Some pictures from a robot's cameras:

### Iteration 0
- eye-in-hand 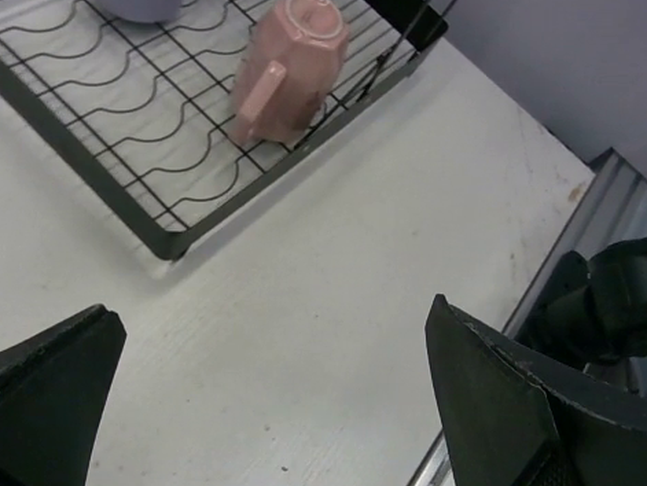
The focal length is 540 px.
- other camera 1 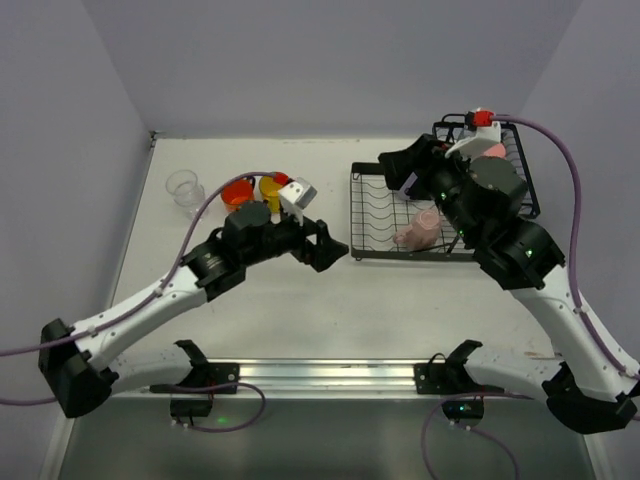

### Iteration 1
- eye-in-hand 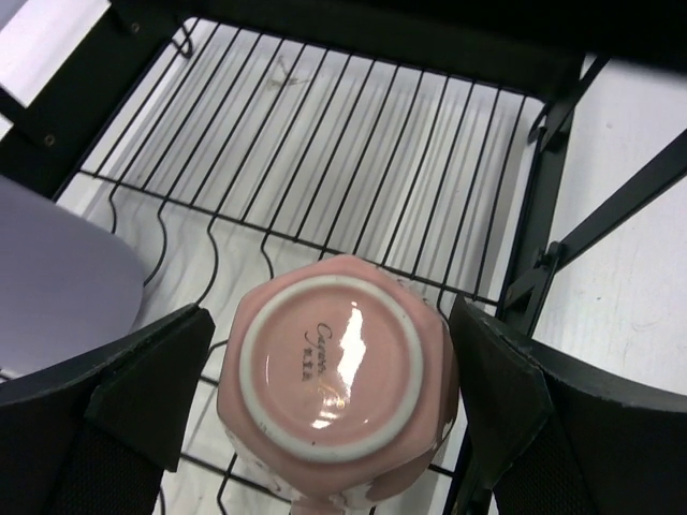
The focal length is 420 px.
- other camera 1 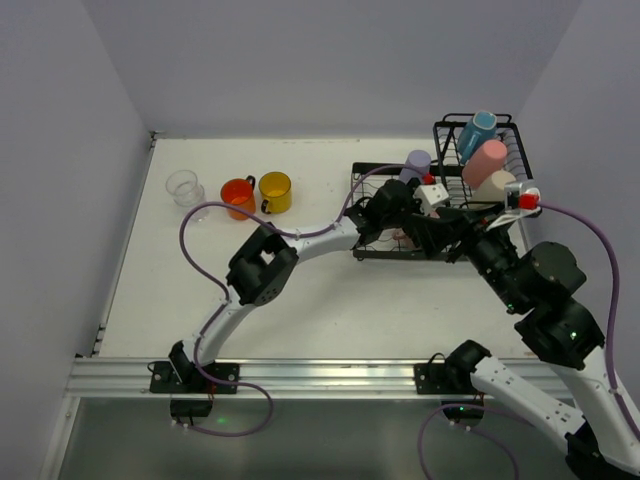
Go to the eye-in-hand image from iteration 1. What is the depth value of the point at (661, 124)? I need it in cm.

28.8

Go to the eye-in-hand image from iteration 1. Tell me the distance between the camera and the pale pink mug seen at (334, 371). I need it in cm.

10.1

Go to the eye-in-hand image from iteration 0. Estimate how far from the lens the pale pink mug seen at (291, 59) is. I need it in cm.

41.0

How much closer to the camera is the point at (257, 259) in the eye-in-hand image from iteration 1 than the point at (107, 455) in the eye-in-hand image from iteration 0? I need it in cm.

10.2

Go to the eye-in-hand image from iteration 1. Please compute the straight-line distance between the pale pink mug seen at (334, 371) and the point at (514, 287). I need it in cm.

12.5

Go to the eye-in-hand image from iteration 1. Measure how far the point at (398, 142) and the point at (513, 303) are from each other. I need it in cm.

13.8

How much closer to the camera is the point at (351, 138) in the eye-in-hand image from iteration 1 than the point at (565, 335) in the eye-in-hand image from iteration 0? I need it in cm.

20.4

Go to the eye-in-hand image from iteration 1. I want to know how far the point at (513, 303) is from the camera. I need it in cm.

19.4

